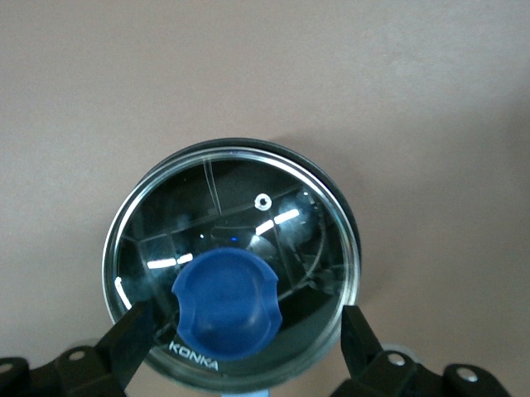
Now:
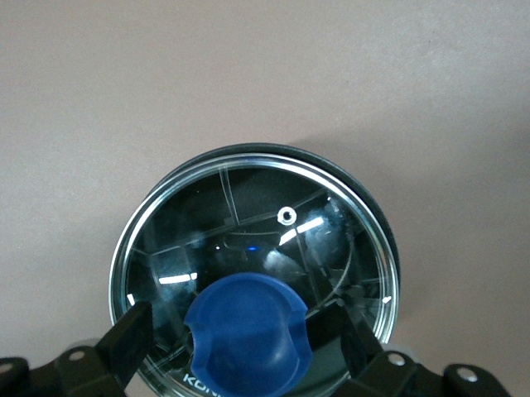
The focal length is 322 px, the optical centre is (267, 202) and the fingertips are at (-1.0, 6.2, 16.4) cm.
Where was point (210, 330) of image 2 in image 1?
[194, 297]
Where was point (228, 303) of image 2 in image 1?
[209, 275]
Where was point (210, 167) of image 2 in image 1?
[196, 158]
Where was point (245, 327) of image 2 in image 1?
[225, 296]
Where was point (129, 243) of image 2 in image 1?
[119, 231]
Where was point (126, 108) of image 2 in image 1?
[117, 103]
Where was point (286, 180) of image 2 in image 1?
[264, 173]
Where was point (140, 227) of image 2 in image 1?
[129, 215]
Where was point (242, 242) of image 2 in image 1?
[225, 234]
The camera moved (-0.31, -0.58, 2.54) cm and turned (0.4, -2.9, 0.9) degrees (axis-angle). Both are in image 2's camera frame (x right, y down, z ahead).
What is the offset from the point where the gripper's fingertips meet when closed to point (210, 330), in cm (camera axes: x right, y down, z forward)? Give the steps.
Same point in image 1: (194, 297)
Lens distortion: small
With the camera's turn undone = (194, 297) rotated by (-0.4, 2.9, -0.9) degrees = (212, 299)
Parallax in y = 299 - 330 = -31 px
Pixels from centre = 299 - 202 = 97 px
Depth = (focal length * move down - pixels from centre * move ahead) / parallax = (322 * (-0.58) - 97 * 2.54) / (-31) = (-186.76 - 246.38) / (-31) = -433.14 / (-31) = 14.0 cm
Right of the camera = (x - centre x) * depth / focal length = (210 - 267) * 14.0 / 322 = -2.5 cm
Down from the camera = (y - centre y) * depth / focal length = (330 - 202) * 14.0 / 322 = 5.6 cm
From the fingertips = (right, down, depth) - fingertips = (-2.5, 5.6, 14.0) - (-1.0, 6.2, 16.4) = (-1.5, -0.6, -2.4) cm
Between the fingers? yes
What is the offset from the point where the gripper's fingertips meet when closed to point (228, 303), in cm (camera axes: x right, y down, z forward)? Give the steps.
Same point in image 1: (209, 275)
Lens distortion: small
With the camera's turn undone = (209, 275) rotated by (-0.4, 2.9, -0.9) degrees = (227, 278)
Parallax in y = 278 - 303 = -25 px
Pixels from centre = 278 - 202 = 76 px
Depth = (focal length * move down - pixels from centre * move ahead) / parallax = (322 * (-0.58) - 76 * 2.54) / (-25) = (-186.76 - 193.04) / (-25) = -379.8 / (-25) = 15.2 cm
Right of the camera = (x - centre x) * depth / focal length = (228 - 267) * 15.2 / 322 = -1.8 cm
Down from the camera = (y - centre y) * depth / focal length = (303 - 202) * 15.2 / 322 = 4.8 cm
From the fingertips = (right, down, depth) - fingertips = (-1.8, 4.8, 15.2) - (-1.0, 6.2, 16.4) = (-0.8, -1.4, -1.2) cm
Between the fingers? maybe
